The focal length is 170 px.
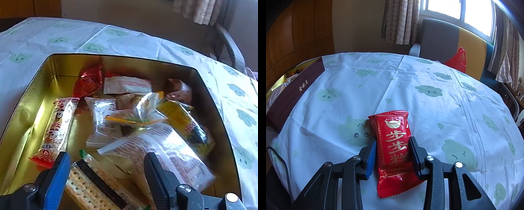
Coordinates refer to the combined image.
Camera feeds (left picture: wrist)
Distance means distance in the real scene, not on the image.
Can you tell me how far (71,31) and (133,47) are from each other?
20.3 cm

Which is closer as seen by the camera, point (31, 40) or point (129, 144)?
point (129, 144)

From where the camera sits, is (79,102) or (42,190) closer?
(42,190)

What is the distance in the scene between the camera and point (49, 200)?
0.214ft

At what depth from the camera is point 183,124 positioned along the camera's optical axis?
0.741 ft

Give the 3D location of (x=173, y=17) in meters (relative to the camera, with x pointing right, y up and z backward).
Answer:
(0.382, 0.714, -1.212)

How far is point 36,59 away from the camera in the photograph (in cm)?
34.0

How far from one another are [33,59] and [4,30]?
333 millimetres

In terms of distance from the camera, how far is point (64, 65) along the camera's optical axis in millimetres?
287

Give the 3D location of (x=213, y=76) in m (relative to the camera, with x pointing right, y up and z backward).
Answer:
(0.226, 0.075, -0.401)

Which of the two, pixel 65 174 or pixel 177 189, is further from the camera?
pixel 65 174

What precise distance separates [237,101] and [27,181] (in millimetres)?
456

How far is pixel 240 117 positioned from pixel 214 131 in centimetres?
15.8

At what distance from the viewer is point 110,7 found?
1322 millimetres

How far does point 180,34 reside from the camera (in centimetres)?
128.7

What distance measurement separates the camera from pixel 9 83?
0.28 metres

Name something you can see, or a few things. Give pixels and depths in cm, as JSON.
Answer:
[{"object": "long red-and-white snack bar", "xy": [57, 127], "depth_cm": 19.1}, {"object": "cracker packet", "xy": [104, 196], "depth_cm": 15.5}, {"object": "gold-lined tin", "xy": [17, 117], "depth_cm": 18.1}, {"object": "white packet", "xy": [127, 85], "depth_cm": 28.6}, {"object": "yellow packet", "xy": [183, 118], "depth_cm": 23.1}, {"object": "crinkled red wrapper", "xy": [88, 82], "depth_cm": 26.4}]

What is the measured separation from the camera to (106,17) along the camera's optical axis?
1.40 metres
